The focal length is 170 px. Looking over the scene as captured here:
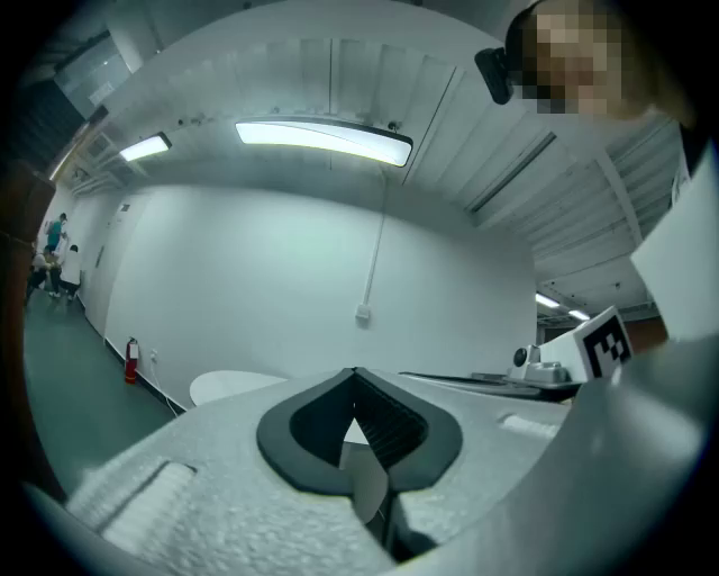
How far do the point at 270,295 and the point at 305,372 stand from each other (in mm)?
630

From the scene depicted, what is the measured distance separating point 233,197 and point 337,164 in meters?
1.112

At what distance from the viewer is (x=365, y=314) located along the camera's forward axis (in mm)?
1207

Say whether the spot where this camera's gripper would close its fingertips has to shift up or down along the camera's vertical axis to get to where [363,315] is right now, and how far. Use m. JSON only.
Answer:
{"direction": "down", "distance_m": 0.157}

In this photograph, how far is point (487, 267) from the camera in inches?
58.07

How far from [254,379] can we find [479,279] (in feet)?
6.574

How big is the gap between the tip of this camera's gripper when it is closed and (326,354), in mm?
1157

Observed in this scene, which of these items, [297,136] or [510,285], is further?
[510,285]

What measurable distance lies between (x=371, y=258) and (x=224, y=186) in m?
1.770

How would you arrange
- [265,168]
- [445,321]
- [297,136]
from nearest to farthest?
[297,136] < [445,321] < [265,168]

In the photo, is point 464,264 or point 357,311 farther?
point 464,264

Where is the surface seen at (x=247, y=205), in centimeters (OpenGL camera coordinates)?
(-104.9, 77.3, -136.2)

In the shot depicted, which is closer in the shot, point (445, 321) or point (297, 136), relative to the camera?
point (297, 136)

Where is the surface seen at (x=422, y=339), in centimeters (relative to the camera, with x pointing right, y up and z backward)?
(51.2, -41.7, -125.3)

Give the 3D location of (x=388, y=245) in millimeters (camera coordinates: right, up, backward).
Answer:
(256, 343, -1398)

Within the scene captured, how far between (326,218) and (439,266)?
3.538 feet

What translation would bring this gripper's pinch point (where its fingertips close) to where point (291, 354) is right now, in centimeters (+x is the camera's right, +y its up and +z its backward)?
(-48.5, -44.1, -101.5)

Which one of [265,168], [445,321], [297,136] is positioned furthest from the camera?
[265,168]

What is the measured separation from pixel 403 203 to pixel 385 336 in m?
1.251

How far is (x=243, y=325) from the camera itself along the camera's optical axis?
1.127m

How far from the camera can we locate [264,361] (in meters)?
1.089

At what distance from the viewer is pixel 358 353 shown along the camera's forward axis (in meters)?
1.181

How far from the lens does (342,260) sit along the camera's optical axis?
1326mm

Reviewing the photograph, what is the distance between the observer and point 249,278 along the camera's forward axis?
1215 millimetres

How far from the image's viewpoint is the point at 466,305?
135.8 cm

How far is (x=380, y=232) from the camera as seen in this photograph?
4.661ft

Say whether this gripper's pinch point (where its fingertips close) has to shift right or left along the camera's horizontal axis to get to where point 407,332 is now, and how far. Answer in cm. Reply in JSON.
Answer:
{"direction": "right", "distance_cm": 37.2}
